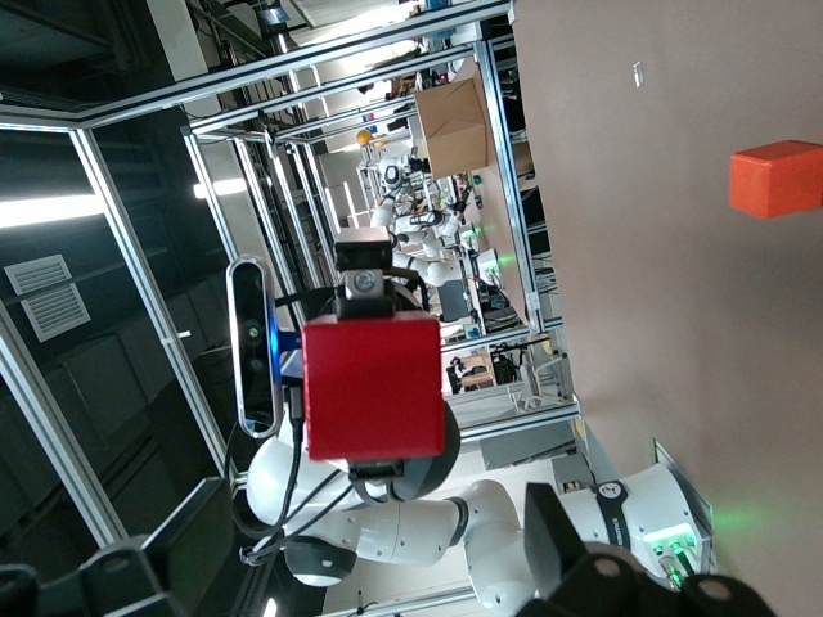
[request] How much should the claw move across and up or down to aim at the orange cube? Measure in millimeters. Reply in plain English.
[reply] Move 308 mm right and 139 mm up to align with the orange cube.
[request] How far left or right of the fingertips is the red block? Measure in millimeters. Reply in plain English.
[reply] I'd say 8 mm left.
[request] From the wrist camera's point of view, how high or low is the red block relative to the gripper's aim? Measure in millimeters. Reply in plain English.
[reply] Approximately 15 mm up.
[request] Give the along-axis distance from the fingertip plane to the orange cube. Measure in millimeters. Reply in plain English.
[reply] Estimated 250 mm.
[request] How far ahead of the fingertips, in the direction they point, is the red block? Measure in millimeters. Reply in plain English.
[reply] Looks like 74 mm.
